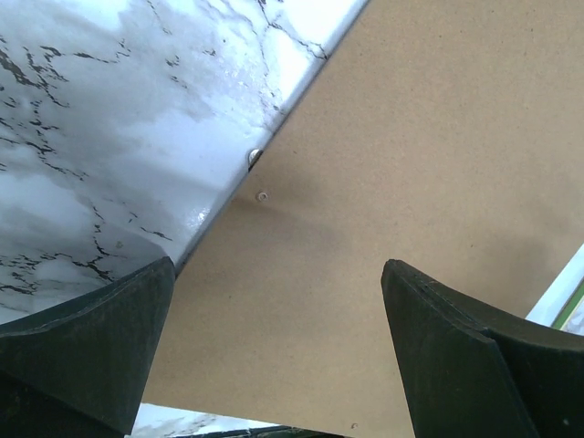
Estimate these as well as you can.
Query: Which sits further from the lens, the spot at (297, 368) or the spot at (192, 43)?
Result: the spot at (297, 368)
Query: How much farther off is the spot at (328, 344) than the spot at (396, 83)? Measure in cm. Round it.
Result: about 5 cm
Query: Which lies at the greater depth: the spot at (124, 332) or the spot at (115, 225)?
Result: the spot at (115, 225)
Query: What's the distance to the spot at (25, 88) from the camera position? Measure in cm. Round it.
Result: about 10 cm
